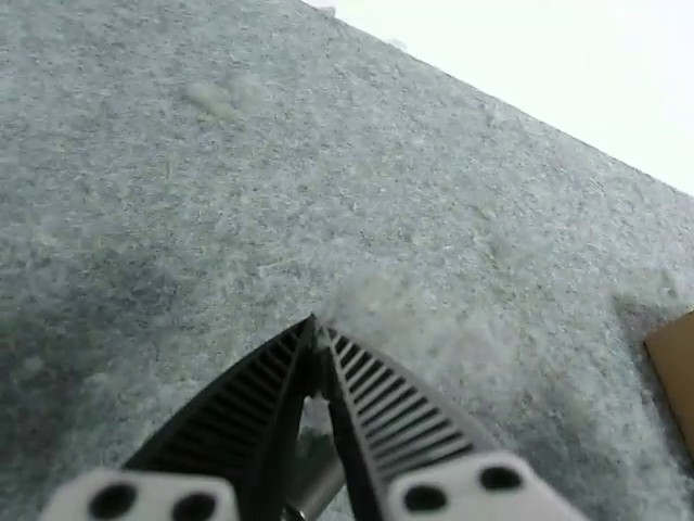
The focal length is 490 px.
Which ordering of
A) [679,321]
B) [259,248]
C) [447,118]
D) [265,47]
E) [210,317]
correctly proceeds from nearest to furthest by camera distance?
1. [210,317]
2. [259,248]
3. [679,321]
4. [265,47]
5. [447,118]

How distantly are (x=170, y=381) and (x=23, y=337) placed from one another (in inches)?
2.08

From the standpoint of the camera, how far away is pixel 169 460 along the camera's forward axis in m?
0.08

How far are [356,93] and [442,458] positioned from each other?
0.31m

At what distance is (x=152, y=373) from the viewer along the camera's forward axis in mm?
183

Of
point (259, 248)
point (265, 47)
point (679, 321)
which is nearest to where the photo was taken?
point (259, 248)

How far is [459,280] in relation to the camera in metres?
0.28

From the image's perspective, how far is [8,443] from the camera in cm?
15.4

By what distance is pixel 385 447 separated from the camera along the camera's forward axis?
0.286 ft

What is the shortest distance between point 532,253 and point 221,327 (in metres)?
0.21

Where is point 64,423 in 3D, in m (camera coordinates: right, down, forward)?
(-0.094, 0.054, 0.163)

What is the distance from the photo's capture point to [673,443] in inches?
10.70

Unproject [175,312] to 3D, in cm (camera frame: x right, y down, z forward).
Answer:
(-7.0, 2.1, 20.1)

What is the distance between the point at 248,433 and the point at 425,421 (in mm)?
33

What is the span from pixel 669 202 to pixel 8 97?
504 millimetres

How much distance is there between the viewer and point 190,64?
11.63 inches

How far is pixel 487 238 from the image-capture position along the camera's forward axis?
0.31 meters

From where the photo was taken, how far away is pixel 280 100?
310 mm

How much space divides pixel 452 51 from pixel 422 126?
0.10 meters

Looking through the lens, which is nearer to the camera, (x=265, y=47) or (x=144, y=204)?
(x=144, y=204)

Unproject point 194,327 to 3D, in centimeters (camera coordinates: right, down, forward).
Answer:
(-6.2, 2.7, 20.0)

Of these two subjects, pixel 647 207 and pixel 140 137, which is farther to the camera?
pixel 647 207

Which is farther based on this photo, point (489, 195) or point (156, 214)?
point (489, 195)
